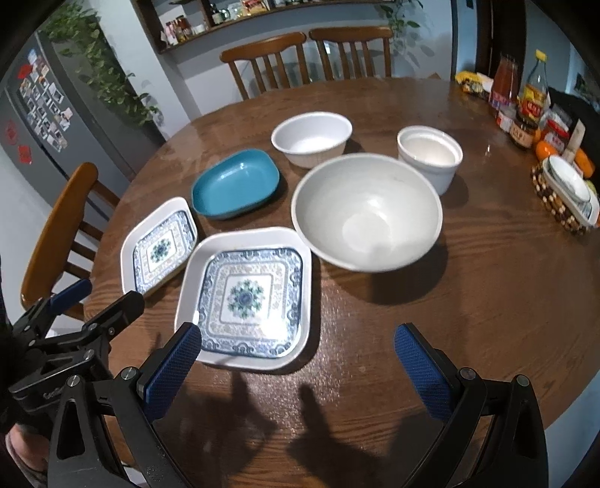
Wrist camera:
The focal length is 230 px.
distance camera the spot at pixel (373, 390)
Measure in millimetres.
169 millimetres
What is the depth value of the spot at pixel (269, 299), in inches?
9.0 inches
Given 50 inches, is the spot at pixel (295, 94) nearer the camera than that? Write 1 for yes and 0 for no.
1
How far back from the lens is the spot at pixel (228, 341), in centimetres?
21.5 centimetres
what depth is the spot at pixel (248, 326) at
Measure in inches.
8.7 inches
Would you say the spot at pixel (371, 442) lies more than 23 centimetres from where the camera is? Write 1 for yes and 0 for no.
0
